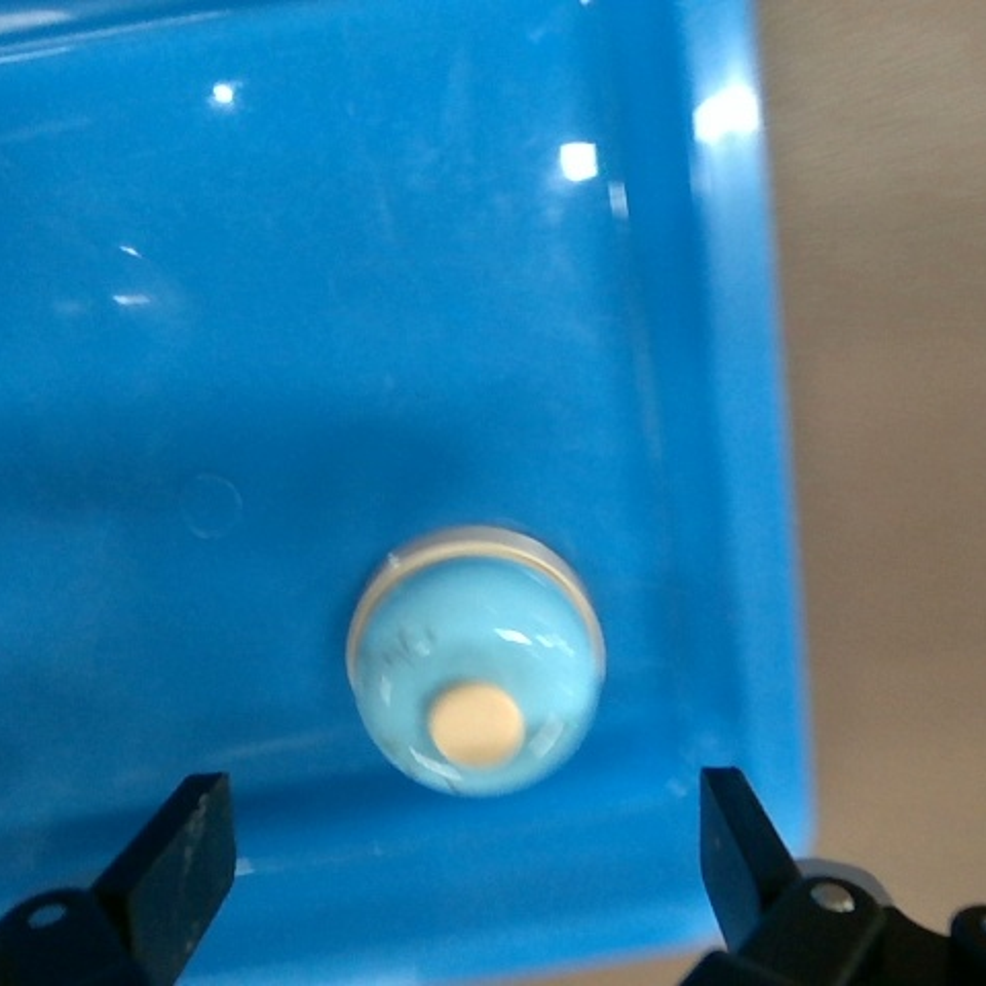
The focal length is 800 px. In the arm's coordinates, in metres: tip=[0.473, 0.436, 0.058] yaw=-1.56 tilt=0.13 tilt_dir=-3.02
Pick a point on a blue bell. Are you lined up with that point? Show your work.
Blue bell: pixel (475, 658)
Where the gripper would land: (468, 744)
Gap right in the picture ≈ 0.001 m
Gap up in the picture ≈ 0.019 m
Picture right, in the arm's axes = (cos(yaw), sin(yaw)) = (cos(-1.56), sin(-1.56)) = (0.011, -1.000)
Picture up, in the arm's axes = (-sin(yaw), cos(yaw)) = (1.000, 0.011)
Move = gap right · picture right + gap up · picture up = 0.001 · (0.011, -1.000) + 0.019 · (1.000, 0.011) = (0.019, -0.001) m
Goal = tip + move = (0.473, 0.436) + (0.019, -0.001) = (0.492, 0.435) m
Length of the move = √(0.019² + (-0.001)²) = 0.019 m
Lined up (within 0.02 m)? 0.019 < 0.02, so yes
